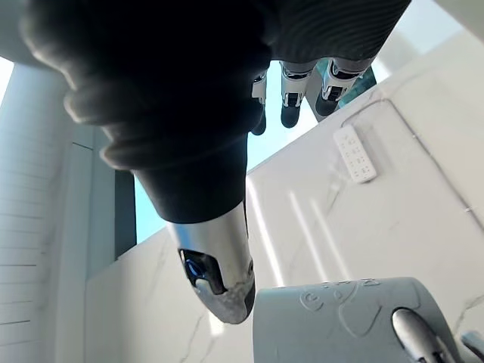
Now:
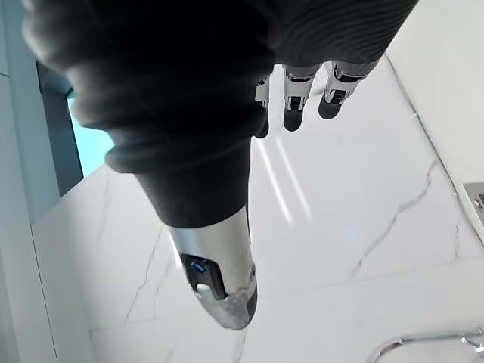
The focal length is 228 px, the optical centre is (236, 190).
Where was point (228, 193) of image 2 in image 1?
on the gripper
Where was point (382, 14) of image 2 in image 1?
on the gripper
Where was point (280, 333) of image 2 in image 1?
out of view
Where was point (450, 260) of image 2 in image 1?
out of view
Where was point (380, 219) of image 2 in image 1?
[452, 317]
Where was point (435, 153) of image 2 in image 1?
out of view
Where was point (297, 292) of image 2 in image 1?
out of view
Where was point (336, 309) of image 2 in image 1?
out of view
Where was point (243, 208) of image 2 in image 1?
on the gripper
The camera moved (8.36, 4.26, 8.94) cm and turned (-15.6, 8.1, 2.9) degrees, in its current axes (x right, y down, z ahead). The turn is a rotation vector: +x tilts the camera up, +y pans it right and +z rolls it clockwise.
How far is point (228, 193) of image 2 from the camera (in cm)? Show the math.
Match in image 1: it moves with the camera, so can't triangulate
Estimated depth ~ 6.3 cm
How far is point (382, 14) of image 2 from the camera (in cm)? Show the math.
Match in image 1: it moves with the camera, so can't triangulate
Estimated depth ~ 7.4 cm
